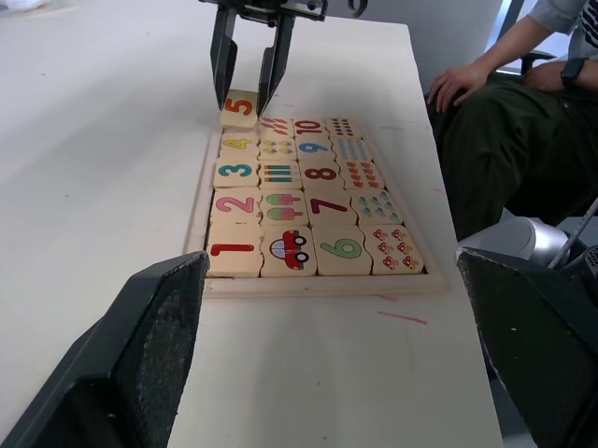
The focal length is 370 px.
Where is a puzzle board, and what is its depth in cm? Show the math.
Pixel: (302, 215)
Edges: (194, 208), (406, 204)
Apparent size = √((406 − 194)² + (208 − 204)²) = 212 px
Real size ≈ 13.0 cm
Distance = focal length × real size / apparent size = 370 × 13.0 / 212 = 22.7 cm
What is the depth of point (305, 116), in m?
0.34
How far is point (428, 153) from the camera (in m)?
0.30
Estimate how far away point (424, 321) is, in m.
0.17
